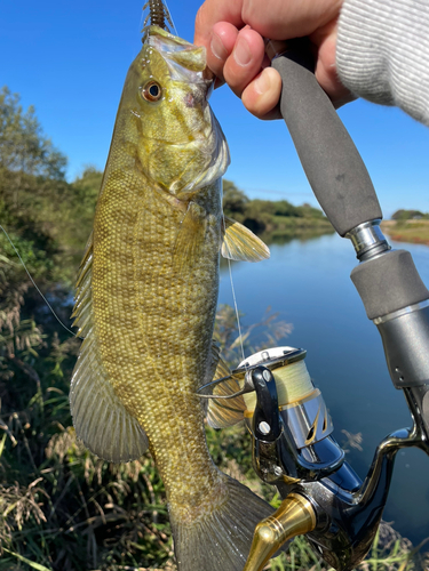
What is the Euclidean distance between the point at <414, 283> and the foam rod grip at <324, 143>?
10.2 cm
Check: the point at <89, 370> nearer than 20 cm to camera? True or false?
false
The foam rod grip at <324, 143> closer than 13 cm to the lens? True or false?
false
